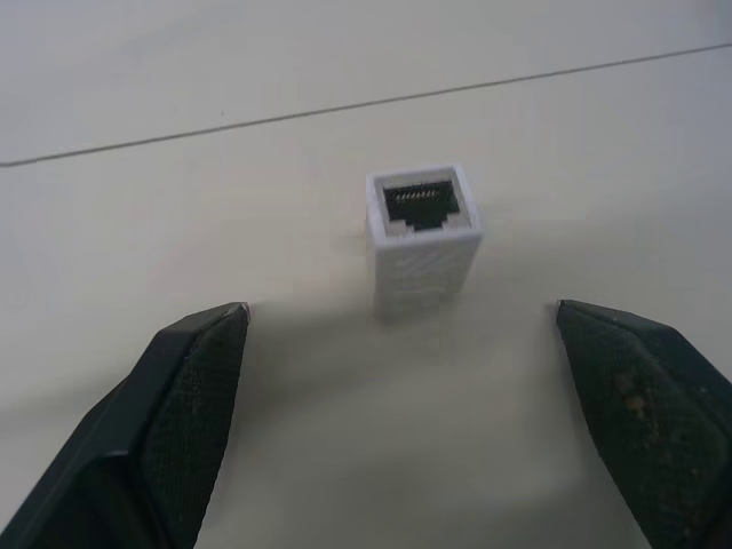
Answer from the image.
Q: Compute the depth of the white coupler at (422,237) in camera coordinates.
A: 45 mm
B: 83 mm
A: B
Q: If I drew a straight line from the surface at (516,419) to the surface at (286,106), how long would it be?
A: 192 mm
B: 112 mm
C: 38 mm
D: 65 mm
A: B
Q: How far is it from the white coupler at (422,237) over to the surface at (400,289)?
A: 18 mm
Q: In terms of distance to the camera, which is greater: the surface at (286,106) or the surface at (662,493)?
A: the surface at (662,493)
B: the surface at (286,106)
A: B
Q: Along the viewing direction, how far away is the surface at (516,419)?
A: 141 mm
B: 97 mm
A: B
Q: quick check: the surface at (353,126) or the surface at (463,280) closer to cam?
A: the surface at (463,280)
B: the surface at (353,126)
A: A
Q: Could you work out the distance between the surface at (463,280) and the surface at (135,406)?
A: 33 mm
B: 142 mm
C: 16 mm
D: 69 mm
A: D
